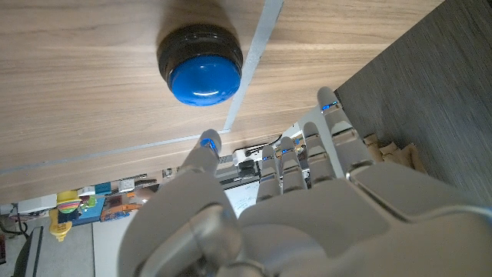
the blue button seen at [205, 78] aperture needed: 6.6 centimetres
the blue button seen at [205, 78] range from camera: 16.2 centimetres
